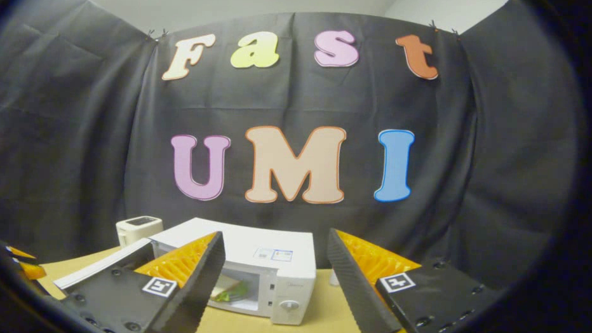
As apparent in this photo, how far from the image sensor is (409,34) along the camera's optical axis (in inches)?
27.28

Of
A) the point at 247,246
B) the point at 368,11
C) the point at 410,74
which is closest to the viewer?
the point at 247,246

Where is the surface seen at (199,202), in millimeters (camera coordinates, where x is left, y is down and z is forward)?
(399, 180, 779)

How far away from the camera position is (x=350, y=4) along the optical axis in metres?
1.386

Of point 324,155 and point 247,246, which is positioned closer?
point 247,246

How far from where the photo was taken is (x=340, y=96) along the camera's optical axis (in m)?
0.761

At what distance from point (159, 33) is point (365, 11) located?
2034mm

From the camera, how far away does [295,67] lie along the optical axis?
76.5 cm

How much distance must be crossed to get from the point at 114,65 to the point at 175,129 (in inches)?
21.68

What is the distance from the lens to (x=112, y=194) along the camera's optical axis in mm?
664

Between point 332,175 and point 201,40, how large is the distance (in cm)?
99.5

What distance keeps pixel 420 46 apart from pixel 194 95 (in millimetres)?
1141

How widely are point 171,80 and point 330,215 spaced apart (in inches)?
40.51

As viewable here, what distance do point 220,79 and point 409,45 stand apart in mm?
929

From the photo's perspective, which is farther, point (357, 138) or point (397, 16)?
point (397, 16)

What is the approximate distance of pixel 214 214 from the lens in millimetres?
775

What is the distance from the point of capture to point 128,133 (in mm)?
755

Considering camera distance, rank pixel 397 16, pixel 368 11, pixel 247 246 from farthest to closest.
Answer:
1. pixel 368 11
2. pixel 397 16
3. pixel 247 246

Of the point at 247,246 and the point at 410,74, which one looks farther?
the point at 410,74

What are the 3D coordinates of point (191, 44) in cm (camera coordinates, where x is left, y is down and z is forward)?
(54.3, -72.7, 79.1)

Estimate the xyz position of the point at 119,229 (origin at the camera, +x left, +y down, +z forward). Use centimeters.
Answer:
(69.7, 32.3, 55.6)

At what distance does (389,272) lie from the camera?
3.46 inches

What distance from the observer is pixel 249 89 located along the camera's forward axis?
77.4 centimetres
